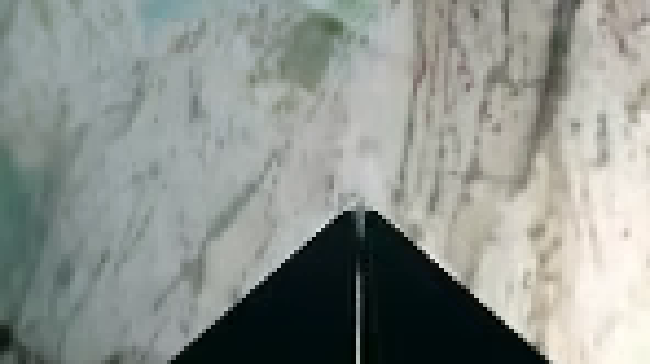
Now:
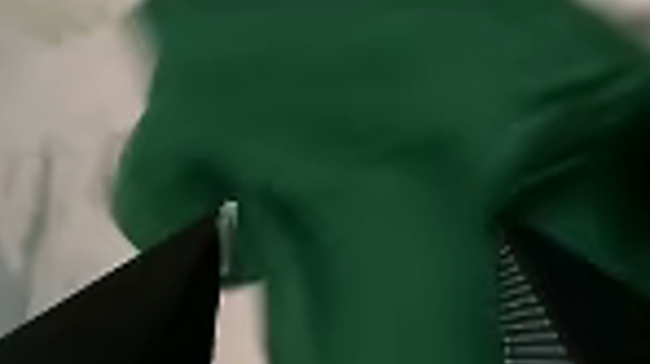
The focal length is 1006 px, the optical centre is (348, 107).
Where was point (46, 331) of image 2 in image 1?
on the gripper
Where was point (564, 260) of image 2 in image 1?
on the gripper
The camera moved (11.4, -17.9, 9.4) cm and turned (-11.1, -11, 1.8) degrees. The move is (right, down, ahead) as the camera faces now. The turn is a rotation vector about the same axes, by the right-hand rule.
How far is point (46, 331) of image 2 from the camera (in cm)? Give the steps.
In image 1: it moves with the camera, so can't triangulate
Depth by eye ≈ 14.3 cm
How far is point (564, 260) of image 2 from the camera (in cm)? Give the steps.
In image 1: it moves with the camera, so can't triangulate
Depth by eye ≈ 17.3 cm
